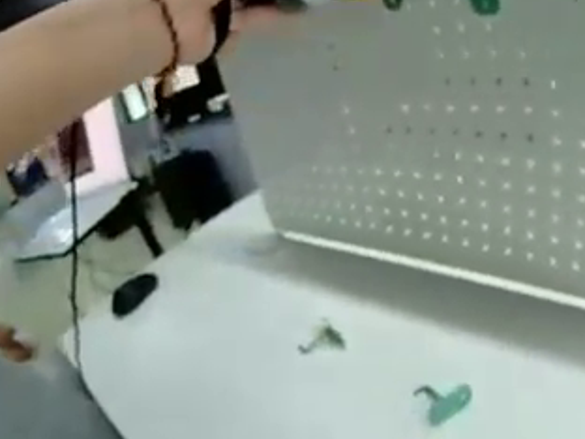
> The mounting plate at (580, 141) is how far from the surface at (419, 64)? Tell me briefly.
Close to 166 millimetres.
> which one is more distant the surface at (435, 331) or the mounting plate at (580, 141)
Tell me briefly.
Looks like the surface at (435, 331).
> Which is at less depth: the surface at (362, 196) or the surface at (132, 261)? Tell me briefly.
The surface at (362, 196) is the nearer one.
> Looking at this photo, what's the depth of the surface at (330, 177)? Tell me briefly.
It's about 518 millimetres away.
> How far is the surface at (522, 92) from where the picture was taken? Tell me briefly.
Roughly 291 millimetres.
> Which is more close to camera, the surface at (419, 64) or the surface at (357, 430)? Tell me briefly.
The nearer one is the surface at (357, 430).
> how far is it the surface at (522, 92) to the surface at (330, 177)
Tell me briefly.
Approximately 275 millimetres.
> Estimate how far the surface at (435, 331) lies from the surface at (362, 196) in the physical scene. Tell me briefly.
195 millimetres or so.
